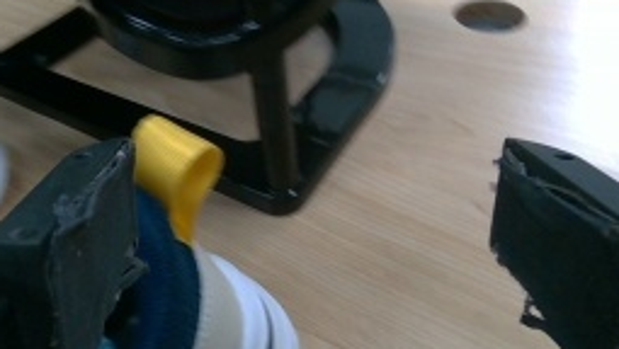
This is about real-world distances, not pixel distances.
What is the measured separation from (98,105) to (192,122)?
6.1 cm

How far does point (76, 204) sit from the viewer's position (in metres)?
0.074

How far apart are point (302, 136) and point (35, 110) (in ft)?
0.605

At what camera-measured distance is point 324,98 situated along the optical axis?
31.1 centimetres

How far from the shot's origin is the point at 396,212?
265 millimetres

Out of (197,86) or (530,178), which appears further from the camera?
(197,86)

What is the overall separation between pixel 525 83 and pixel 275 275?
200mm

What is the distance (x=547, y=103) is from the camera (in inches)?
12.47

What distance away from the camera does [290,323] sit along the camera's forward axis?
0.674 ft

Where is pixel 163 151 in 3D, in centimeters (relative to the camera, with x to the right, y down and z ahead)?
(-3.9, -0.6, 13.9)

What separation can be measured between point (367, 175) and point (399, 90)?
7.6cm

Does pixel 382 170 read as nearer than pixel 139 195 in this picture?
No

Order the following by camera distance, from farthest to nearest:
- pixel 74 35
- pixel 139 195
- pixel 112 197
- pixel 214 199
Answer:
pixel 74 35, pixel 214 199, pixel 139 195, pixel 112 197

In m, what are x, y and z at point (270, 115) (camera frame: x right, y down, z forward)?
(-0.017, -0.026, 0.228)

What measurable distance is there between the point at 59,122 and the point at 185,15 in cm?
17.3

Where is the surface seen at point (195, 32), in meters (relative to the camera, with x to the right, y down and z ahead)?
(-0.044, -0.054, 0.196)

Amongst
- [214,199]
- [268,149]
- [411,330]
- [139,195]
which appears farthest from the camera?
[214,199]

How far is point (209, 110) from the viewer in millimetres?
327

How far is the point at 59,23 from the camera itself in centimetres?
39.1

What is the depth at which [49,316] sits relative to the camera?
0.067 m

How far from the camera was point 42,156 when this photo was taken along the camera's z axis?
304 millimetres

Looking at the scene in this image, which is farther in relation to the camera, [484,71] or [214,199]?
[484,71]

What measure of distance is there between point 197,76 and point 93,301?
0.454ft
